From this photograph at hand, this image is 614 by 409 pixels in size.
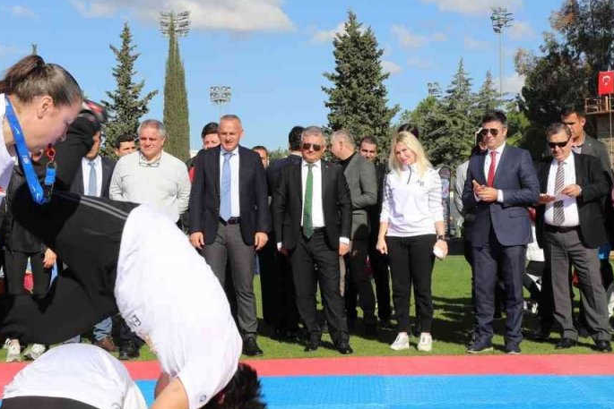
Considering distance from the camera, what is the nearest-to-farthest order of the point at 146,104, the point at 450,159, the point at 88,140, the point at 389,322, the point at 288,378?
1. the point at 88,140
2. the point at 288,378
3. the point at 389,322
4. the point at 450,159
5. the point at 146,104

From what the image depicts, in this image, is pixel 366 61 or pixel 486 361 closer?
pixel 486 361

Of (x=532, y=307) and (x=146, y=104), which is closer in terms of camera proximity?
(x=532, y=307)

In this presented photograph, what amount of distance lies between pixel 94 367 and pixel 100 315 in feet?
0.82

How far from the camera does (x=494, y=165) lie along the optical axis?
812 cm

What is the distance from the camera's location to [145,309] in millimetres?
3889

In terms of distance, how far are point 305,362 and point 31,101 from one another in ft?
15.3

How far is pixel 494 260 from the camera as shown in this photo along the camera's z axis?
26.7 feet

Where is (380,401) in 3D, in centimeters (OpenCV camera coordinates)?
(47, 126, 602)

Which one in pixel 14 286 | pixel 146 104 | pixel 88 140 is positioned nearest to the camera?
pixel 88 140

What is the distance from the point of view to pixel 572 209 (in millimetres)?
8276

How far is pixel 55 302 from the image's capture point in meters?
4.20

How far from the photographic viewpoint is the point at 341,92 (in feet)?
159

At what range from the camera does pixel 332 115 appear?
4906 centimetres

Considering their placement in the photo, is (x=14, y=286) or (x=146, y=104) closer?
(x=14, y=286)

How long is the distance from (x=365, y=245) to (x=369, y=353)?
1424 mm

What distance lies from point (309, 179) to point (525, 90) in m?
43.5

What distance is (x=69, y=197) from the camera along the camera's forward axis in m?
4.09

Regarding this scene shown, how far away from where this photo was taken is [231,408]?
401 centimetres

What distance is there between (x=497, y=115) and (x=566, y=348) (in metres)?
2.16

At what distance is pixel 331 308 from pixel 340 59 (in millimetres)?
40906

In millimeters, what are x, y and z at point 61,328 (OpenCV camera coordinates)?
(-1089, 545, 4227)

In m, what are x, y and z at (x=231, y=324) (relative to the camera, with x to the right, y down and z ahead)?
(-0.32, 0.50, 3.97)
